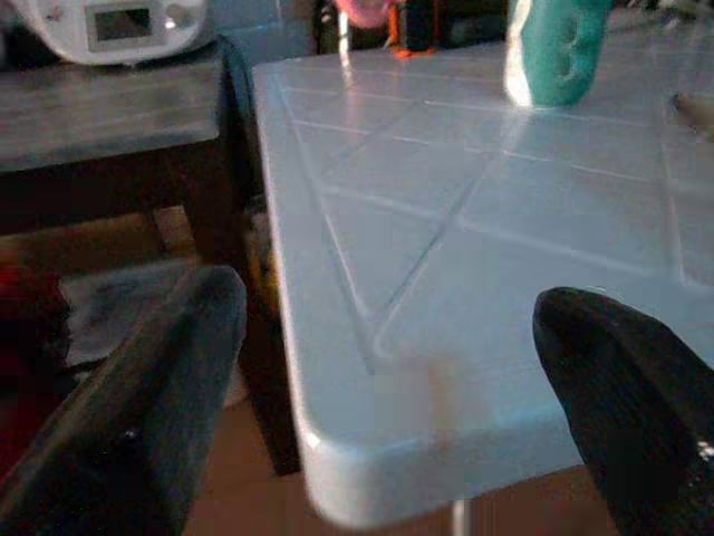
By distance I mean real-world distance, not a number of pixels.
I'm wondering how far the spot at (290, 354) is from the spot at (426, 223).
11.2 cm
Estimate how far from the lens the spot at (19, 158) is.
43.5 cm
Judge whether the spot at (36, 174) lies more than 20 cm away from the camera. (Y/N)
Y
From where this photo was taken, how far away is the spot at (426, 223)?
24.8 cm
For this image, determine the depth of the spot at (498, 290).
19.4 cm
Could you tell me how far apart the spot at (19, 158) and the spot at (36, 174) really are?
2.4 cm
From where this photo was taken, how far away is the spot at (485, 220)?
24.6 cm
does the spot at (290, 354) exceed 40 cm in distance from the camera
(Y/N)
N
